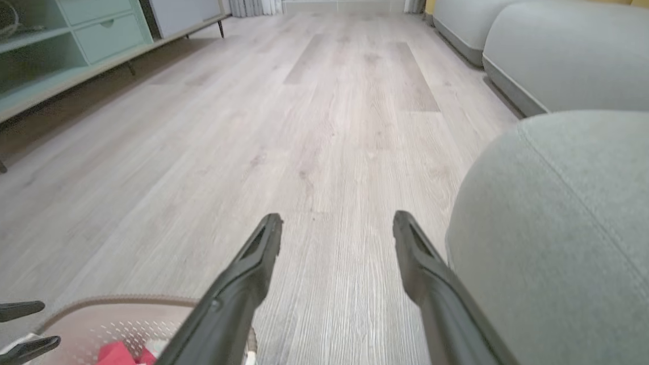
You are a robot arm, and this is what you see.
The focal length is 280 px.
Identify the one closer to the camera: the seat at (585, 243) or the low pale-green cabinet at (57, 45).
the seat
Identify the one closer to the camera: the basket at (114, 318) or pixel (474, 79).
the basket at (114, 318)
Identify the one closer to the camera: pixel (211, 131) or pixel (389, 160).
pixel (389, 160)
